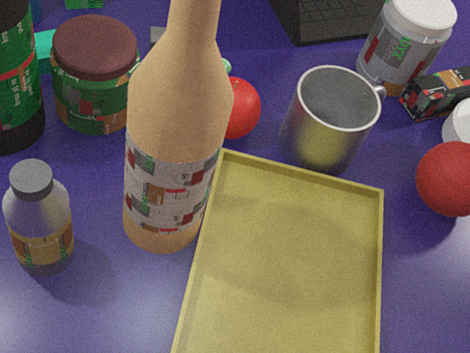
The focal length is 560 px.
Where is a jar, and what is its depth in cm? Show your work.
Position in the image: (405, 42)
Edges: (374, 25), (436, 56)
Apparent span = sqrt((436 - 374)**2 + (56 - 25)**2) = 69 px
True span ~ 8.0 cm
Depth = focal length * true span / apparent span = 560 * 8.0 / 69 = 64.9 cm
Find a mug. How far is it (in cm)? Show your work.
Position in the image: (335, 107)
Edges: (310, 170), (350, 70)
Apparent span = sqrt((350 - 310)**2 + (170 - 70)**2) = 108 px
True span ~ 11.5 cm
Depth = focal length * true span / apparent span = 560 * 11.5 / 108 = 59.6 cm
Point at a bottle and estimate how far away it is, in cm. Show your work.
Position in the image: (38, 219)
Edges: (6, 225), (70, 209)
Apparent span = sqrt((70 - 6)**2 + (225 - 209)**2) = 66 px
True span ~ 4.9 cm
Depth = focal length * true span / apparent span = 560 * 4.9 / 66 = 41.6 cm
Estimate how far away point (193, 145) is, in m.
0.400
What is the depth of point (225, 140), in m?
0.627
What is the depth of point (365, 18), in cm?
77.5
